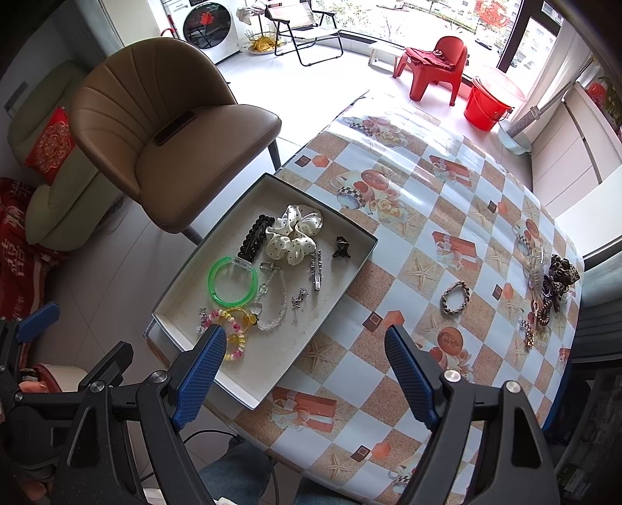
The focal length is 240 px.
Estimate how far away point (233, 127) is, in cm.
61.8
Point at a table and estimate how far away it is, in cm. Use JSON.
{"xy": [447, 187], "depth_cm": 38.6}
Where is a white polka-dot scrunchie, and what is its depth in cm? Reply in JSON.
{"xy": [296, 235], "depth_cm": 34.4}
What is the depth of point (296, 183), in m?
0.399
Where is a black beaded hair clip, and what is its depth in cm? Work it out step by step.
Location: (255, 236)
Edges: (244, 260), (266, 215)
Size in pixels = √((266 − 244)² + (260 − 215)²) = 50 px
True size ≈ 8.0 cm
Distance from the camera = focal length × true size / size in pixels = 240 × 8.0 / 50 = 38.4 cm
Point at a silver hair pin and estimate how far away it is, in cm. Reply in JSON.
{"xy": [317, 270], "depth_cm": 33.9}
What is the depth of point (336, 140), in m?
0.426
